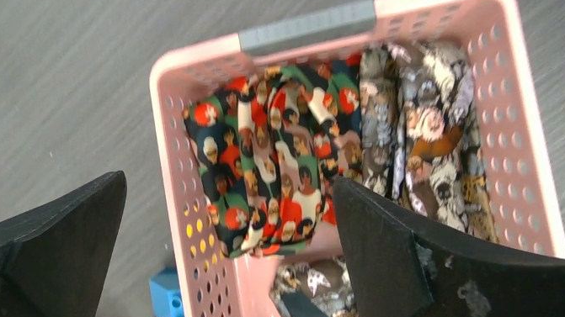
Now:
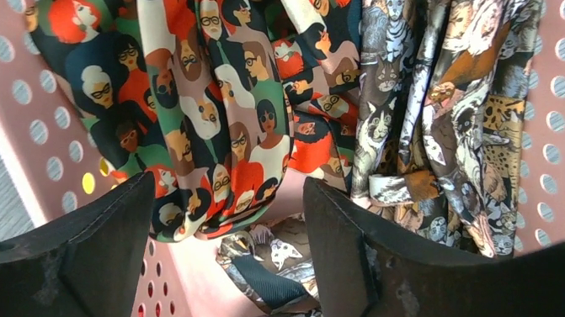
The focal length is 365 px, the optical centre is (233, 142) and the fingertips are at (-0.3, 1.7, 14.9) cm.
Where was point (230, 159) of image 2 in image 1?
[280, 196]
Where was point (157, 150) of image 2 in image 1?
[237, 197]
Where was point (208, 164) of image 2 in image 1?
[266, 195]
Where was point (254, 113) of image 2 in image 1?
[297, 172]
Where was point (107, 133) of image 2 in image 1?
[210, 176]
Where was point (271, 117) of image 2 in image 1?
[308, 176]
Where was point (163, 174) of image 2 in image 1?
[239, 213]
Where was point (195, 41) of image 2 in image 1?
[266, 129]
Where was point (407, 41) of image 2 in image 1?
[393, 135]
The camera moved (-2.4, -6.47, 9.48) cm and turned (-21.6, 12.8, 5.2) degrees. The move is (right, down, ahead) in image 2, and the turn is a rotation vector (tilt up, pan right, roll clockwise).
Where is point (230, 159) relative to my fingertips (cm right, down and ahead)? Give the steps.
Match in image 1: (280, 196)
Lens distortion: small
Without the rotation = (280, 196) rotated by (21.6, -12.8, -5.2) degrees = (196, 55)
Disparity in y = 55 - 159 = -104 px
Pixels from centre = 55 - 142 = -87 px
Depth = (focal length · move down - pixels from centre · move ahead) / disparity = (365 · (-6.47) - (-87) · 9.48) / (-104) = (-2361.55 - (-824.76)) / (-104) = -1536.79 / (-104) = 14.8 cm
Right of the camera = (x - centre x) · depth / focal length = (230 - 233) · 14.8 / 365 = -0.1 cm
Down from the camera = (y - centre y) · depth / focal length = (159 - 142) · 14.8 / 365 = 0.7 cm
From the fingertips = (right, down, depth) - fingertips = (-0.1, 0.7, 14.8) - (-0.3, 1.7, 14.9) = (0.2, -1.0, -0.1) cm
Would closing now pinch that exact spot? maybe
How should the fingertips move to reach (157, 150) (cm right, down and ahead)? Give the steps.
Match in image 1: (237, 197)
Lens distortion: small
Without the rotation = (237, 197) rotated by (21.6, -12.8, -5.2) degrees = (152, 60)
Disparity in y = 60 - 150 = -90 px
Pixels from centre = 60 - 142 = -82 px
Depth = (focal length · move down - pixels from centre · move ahead) / disparity = (365 · (-6.47) - (-82) · 9.48) / (-90) = (-2361.55 - (-777.36)) / (-90) = -1584.19 / (-90) = 17.6 cm
Right of the camera = (x - centre x) · depth / focal length = (157 - 233) · 17.6 / 365 = -3.7 cm
Down from the camera = (y - centre y) · depth / focal length = (150 - 142) · 17.6 / 365 = 0.4 cm
From the fingertips = (right, down, depth) - fingertips = (-3.7, 0.4, 17.6) - (-0.3, 1.7, 14.9) = (-3.4, -1.3, 2.7) cm
Would closing now pinch that exact spot? no
